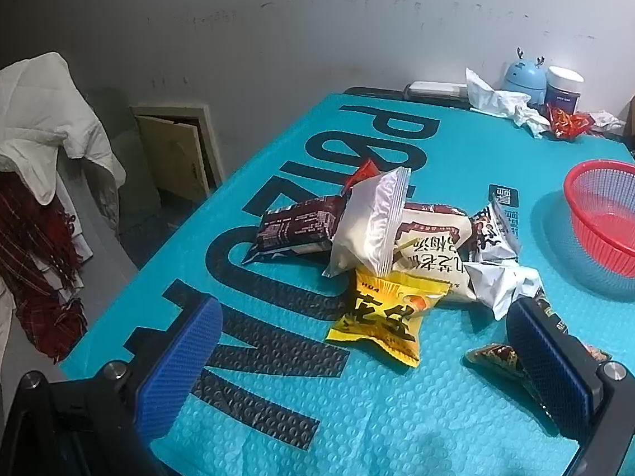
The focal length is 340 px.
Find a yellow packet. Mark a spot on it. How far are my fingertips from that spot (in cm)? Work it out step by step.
Where the fingertips would meet: pixel (359, 288), depth ~ 13.1 cm
Yellow packet: pixel (388, 308), depth ~ 23.4 cm
Ahead = object depth - fingertip depth = 23.4 - 13.1 = 10.3 cm
Right of the fingertips ~ 2.0 cm
Down from the fingertips ~ 4.3 cm
Total distance = sqrt(ahead**2 + right**2 + down**2) = sqrt(10.3**2 + 2.0**2 + 4.3**2) = 11.3 cm
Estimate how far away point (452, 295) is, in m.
0.26
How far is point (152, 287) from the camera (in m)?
0.27
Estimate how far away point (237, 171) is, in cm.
42.7
